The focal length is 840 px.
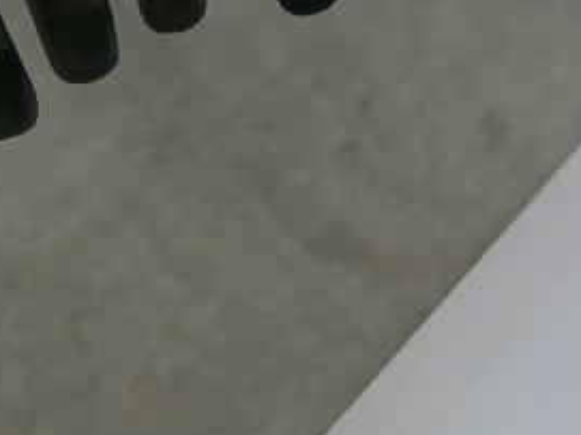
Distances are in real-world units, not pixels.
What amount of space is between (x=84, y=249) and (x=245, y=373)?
0.159 meters

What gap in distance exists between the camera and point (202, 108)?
68.9cm

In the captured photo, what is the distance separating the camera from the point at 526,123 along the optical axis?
2.527 feet

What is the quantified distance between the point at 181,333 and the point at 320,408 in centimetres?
13.2

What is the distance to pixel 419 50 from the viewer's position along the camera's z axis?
2.451 feet

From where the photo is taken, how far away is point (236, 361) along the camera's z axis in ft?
2.208

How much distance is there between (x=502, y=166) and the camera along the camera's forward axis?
759 millimetres

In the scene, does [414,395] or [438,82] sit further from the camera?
[438,82]

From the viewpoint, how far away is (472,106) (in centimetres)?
75.6

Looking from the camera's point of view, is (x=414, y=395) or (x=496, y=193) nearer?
(x=414, y=395)

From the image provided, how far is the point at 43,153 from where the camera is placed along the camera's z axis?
0.651 m

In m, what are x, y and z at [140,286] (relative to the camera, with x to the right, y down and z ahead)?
(-0.116, 0.054, 0.659)

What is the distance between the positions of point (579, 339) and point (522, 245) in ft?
0.689

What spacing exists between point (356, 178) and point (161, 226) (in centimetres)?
16.9

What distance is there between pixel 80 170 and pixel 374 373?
288mm

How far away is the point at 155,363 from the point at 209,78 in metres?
0.231

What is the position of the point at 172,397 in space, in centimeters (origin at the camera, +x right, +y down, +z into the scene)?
(-9.3, 14.2, 65.5)

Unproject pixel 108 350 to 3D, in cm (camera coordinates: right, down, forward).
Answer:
(-14.0, 10.3, 64.6)

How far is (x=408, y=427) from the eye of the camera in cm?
56.7

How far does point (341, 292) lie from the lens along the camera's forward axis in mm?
704
